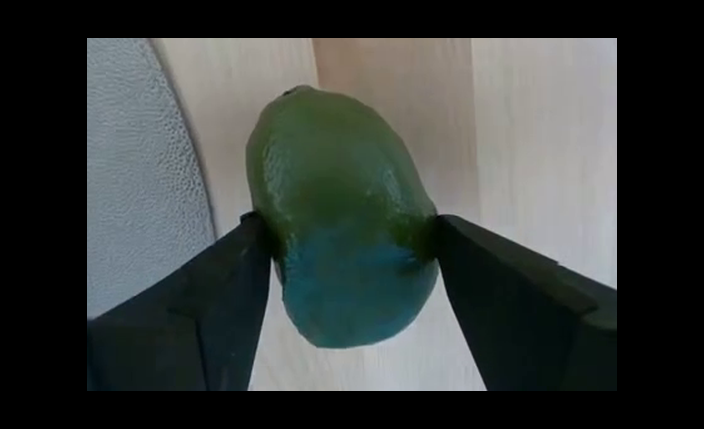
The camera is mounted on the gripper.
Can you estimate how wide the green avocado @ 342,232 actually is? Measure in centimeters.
about 4.0 cm

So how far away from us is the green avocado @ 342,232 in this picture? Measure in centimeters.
about 9.5 cm

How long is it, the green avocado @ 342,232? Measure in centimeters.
about 6.8 cm

